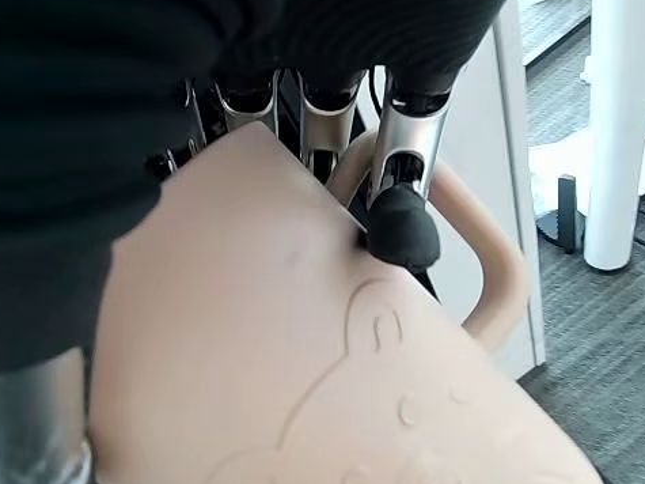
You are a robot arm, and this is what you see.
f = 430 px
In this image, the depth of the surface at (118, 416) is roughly 7.8 centimeters.
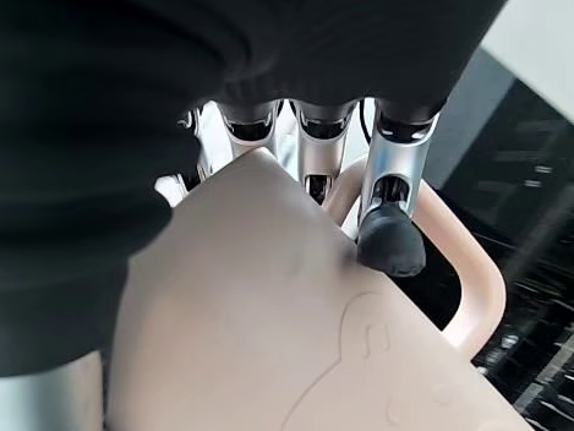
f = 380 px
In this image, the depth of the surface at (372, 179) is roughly 11.0 centimeters.
